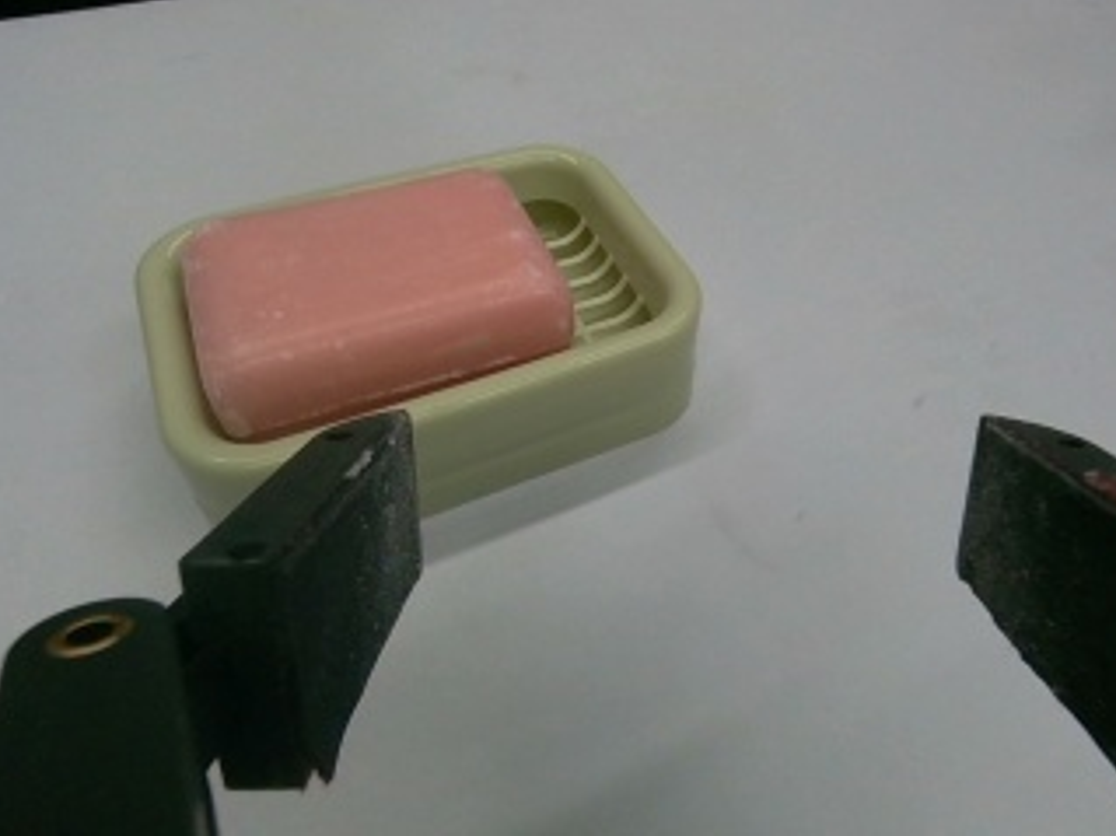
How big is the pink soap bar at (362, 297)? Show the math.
True size ~ 7.3 cm
Opposite edges: (194, 342), (543, 249)
Size in the image = sqrt((543 - 194)**2 + (342 - 249)**2) = 361 px
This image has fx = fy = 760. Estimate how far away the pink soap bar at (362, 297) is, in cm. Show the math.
Depth = focal length * true size / size in the image = 760 * 7.3 / 361 = 15.4 cm
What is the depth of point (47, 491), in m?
0.174
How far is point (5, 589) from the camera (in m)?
0.159
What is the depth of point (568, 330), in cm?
17.1
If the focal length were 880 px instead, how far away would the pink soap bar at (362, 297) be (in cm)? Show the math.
Depth = focal length * true size / size in the image = 880 * 7.3 / 361 = 17.8 cm
